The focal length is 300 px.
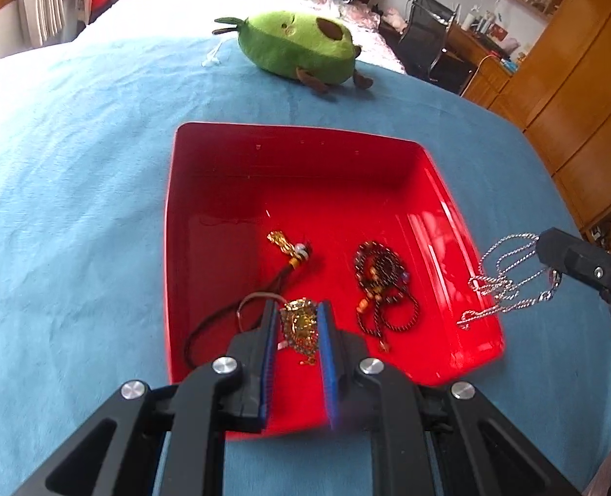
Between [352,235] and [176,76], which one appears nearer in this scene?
[352,235]

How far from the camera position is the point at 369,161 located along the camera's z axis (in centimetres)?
30.1

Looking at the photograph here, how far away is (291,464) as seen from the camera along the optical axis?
0.181m

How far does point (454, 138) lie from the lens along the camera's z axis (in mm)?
459

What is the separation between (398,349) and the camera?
24.9 cm

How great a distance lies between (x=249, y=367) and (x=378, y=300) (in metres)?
0.198

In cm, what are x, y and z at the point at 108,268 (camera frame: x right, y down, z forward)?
(-16.0, 1.8, 20.8)

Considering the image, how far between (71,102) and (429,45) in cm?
219.1

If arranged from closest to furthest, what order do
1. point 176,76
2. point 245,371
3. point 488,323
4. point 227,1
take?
1. point 245,371
2. point 488,323
3. point 176,76
4. point 227,1

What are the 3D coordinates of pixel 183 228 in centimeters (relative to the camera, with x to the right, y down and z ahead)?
(-10.2, -1.6, 23.8)

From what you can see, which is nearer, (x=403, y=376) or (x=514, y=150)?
(x=403, y=376)

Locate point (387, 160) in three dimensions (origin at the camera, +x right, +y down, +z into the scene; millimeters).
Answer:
(88, -93, 304)

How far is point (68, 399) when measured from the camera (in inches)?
5.89

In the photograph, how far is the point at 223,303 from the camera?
0.225 m

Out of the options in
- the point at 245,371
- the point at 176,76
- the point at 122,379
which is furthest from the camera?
the point at 176,76

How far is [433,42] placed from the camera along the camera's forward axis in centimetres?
160.1

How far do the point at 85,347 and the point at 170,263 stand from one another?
0.350 ft

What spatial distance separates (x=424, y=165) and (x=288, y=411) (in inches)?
10.55

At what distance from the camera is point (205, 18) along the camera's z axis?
107.2cm

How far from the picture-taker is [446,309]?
10.78 inches

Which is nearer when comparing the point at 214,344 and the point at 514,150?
the point at 214,344

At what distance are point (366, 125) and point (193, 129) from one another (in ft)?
0.833

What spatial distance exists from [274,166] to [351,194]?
8.9 centimetres
